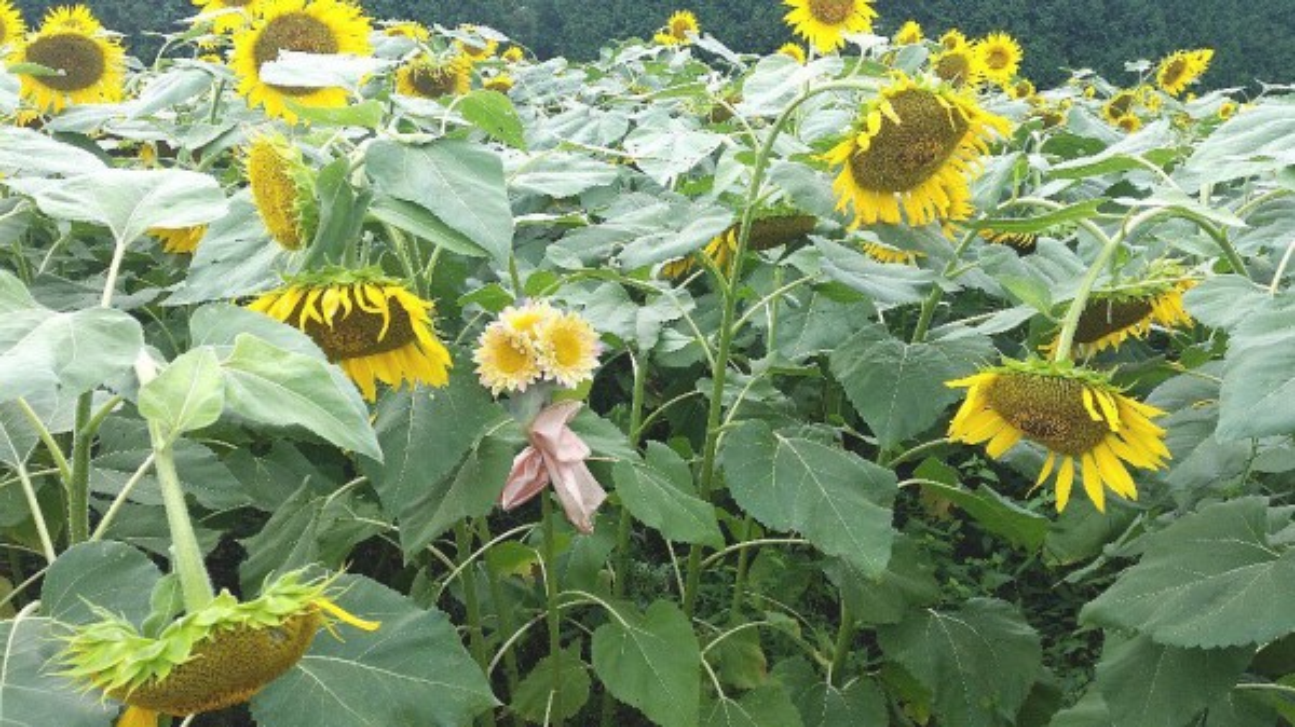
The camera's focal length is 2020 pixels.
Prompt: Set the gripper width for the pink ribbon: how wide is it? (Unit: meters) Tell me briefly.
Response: The pink ribbon: about 0.10 m.

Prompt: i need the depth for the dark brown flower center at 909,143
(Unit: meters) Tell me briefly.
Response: Around 2.34 m.

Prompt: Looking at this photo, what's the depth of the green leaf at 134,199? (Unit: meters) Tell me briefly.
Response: Close to 2.03 m.

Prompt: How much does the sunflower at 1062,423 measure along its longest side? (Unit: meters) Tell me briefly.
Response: around 0.25 m

